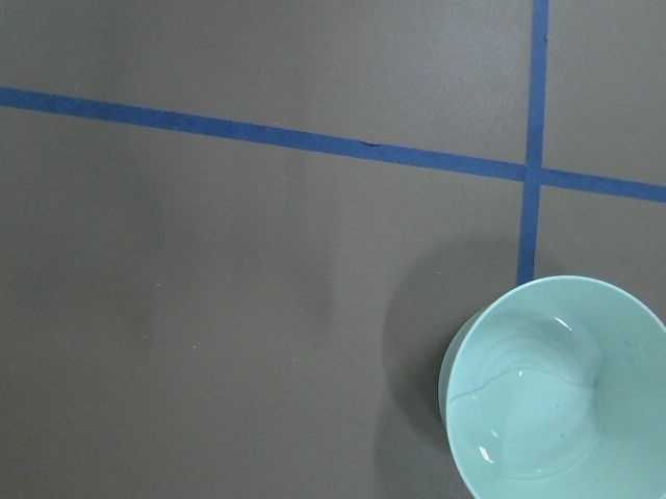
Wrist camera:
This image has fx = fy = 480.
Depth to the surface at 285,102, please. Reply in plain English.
The surface at 285,102 appears at a camera distance of 26.7 centimetres.
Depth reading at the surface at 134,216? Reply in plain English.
Along the camera's viewing axis, the surface at 134,216 is 25.5 centimetres out.
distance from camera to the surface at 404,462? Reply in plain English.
The surface at 404,462 lies at roughly 25.8 centimetres from the camera.
